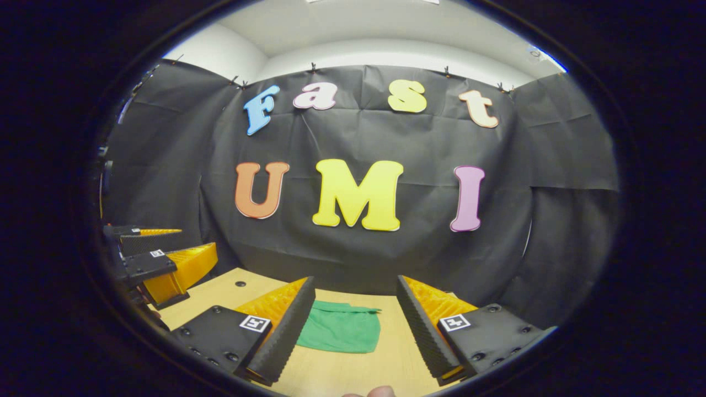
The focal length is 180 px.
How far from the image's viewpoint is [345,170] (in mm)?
713

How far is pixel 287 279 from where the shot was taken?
0.72 m

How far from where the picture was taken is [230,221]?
745 mm

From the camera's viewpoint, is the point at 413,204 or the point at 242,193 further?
the point at 242,193

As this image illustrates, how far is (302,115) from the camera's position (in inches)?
29.45

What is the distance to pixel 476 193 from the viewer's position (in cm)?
62.8

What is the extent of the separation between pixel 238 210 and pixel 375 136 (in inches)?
30.32

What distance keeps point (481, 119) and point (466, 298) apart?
1083mm

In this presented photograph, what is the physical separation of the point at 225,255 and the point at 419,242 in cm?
100.1

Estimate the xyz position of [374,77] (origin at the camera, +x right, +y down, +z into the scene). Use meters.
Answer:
(0.118, -0.817, 0.759)

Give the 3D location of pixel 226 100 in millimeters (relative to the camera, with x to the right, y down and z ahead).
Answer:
(-868, -795, 751)

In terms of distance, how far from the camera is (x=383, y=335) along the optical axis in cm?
41.3

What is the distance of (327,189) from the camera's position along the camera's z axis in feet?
2.34

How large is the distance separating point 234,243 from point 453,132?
4.166 feet

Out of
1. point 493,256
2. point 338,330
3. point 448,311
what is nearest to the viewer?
point 448,311

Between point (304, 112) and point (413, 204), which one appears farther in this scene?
point (304, 112)

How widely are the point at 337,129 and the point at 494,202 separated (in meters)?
0.81

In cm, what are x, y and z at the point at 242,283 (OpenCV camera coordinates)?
(-51.4, 41.9, 61.0)

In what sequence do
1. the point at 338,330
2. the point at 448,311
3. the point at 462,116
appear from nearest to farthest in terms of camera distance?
the point at 448,311, the point at 338,330, the point at 462,116

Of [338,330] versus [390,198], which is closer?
[338,330]

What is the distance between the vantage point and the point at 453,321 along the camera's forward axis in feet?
0.19

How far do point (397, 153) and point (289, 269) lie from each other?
75.3cm

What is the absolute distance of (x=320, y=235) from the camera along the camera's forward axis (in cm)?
69.8
